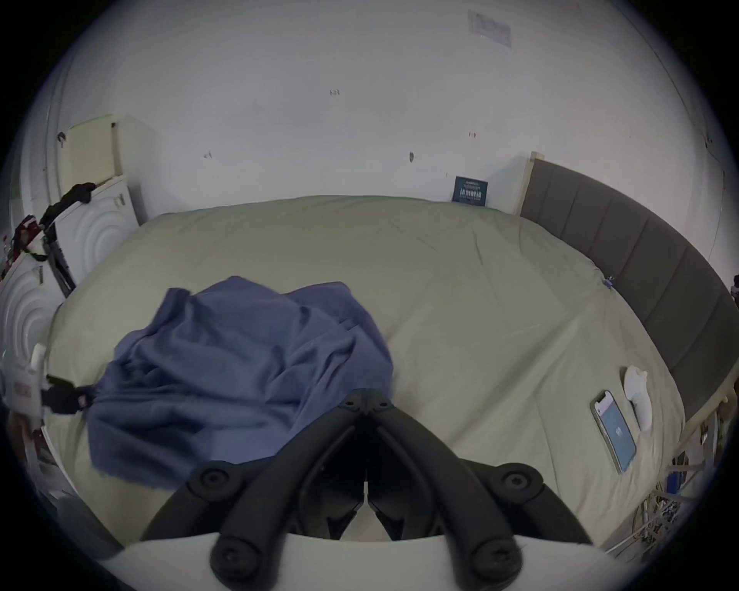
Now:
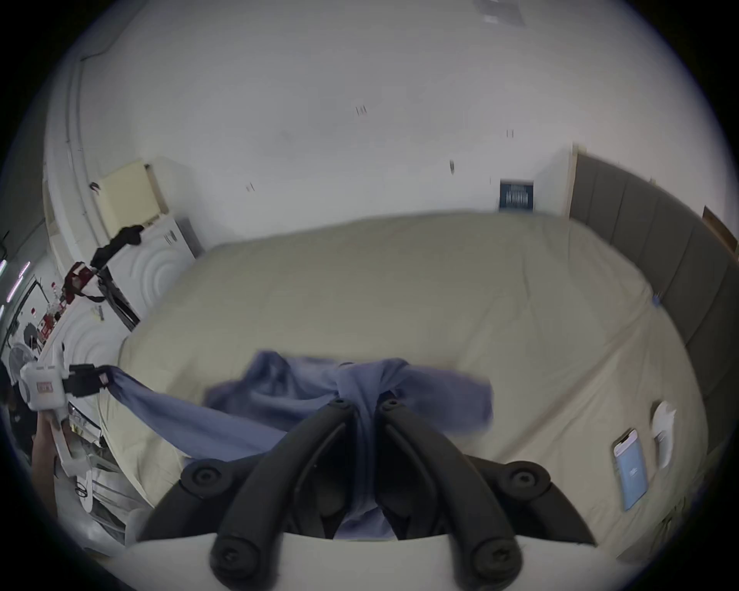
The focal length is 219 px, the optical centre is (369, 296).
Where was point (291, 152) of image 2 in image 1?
[256, 122]
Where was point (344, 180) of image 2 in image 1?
[302, 157]
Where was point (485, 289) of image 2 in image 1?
[437, 257]
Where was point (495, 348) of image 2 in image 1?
[450, 306]
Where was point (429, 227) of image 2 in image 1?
[382, 207]
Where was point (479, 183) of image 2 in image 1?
[435, 176]
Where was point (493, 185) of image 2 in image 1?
[448, 179]
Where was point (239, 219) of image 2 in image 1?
[189, 188]
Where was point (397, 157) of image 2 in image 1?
[359, 141]
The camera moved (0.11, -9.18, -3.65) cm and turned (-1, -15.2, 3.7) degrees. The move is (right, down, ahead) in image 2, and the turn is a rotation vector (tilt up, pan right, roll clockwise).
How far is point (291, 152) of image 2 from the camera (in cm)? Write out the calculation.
Same point in image 1: (256, 122)
Lens distortion: too large to triangulate
Depth ≈ 80.1 cm
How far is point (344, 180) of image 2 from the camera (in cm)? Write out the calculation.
Same point in image 1: (302, 157)
Lens distortion: too large to triangulate
Depth ≈ 87.3 cm
